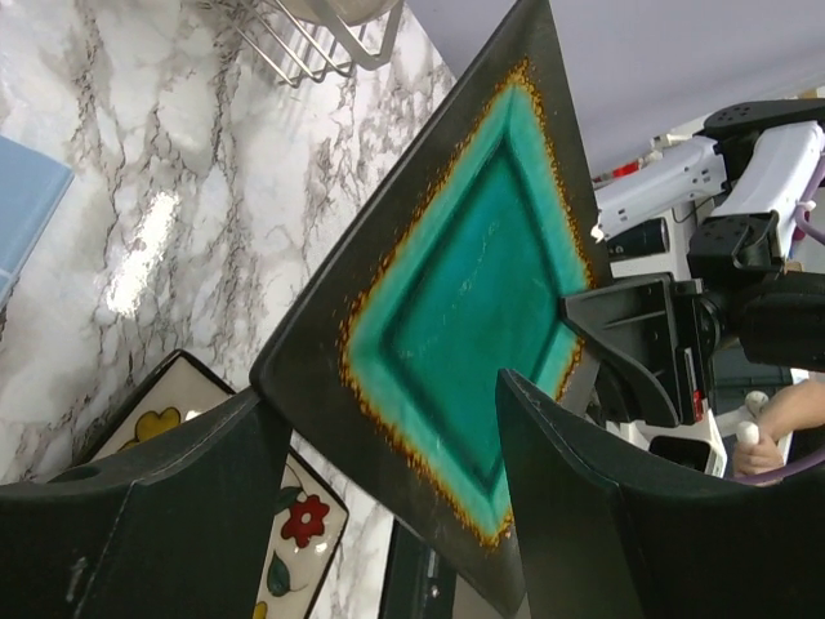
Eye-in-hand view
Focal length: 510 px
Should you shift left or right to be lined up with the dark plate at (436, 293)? With respect to the fingers, the dark plate at (436, 293) is located on the right.
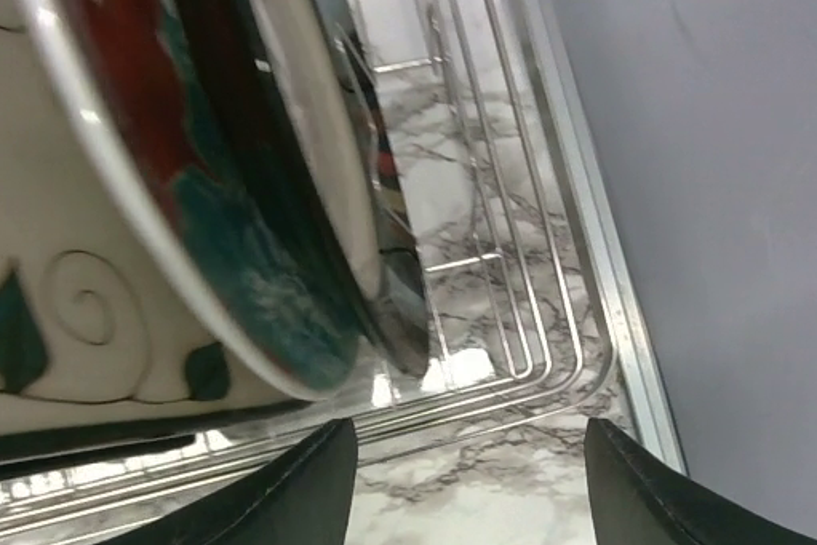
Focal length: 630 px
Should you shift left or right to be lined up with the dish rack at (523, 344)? With respect to the fingers, the dish rack at (523, 344) is located on the right.
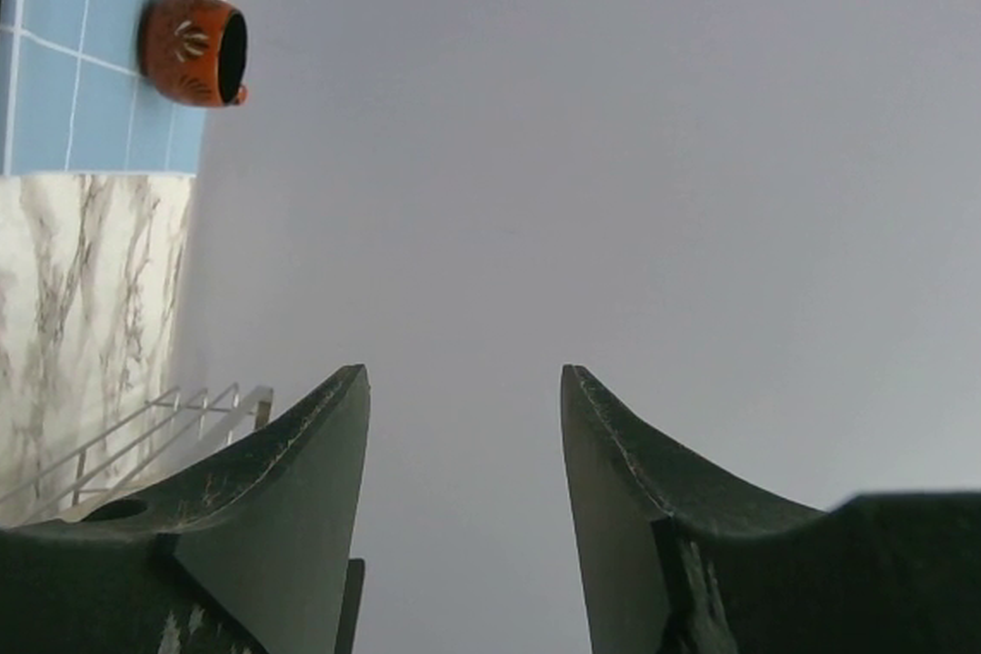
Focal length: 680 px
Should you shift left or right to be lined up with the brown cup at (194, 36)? With respect to the fingers, the brown cup at (194, 36) is located on the left.
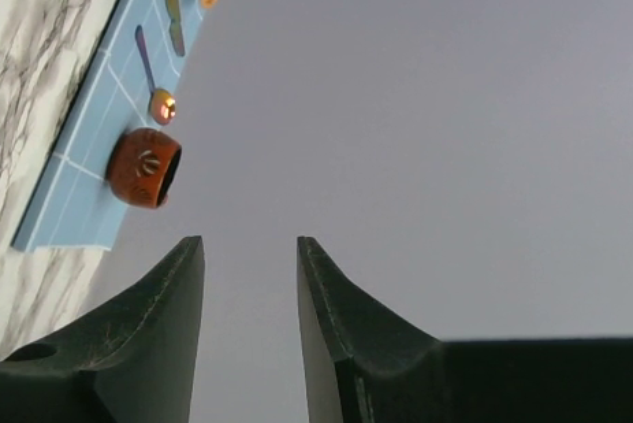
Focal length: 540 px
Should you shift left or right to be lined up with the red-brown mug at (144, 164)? With respect to the fingers, the red-brown mug at (144, 164) is located on the left.
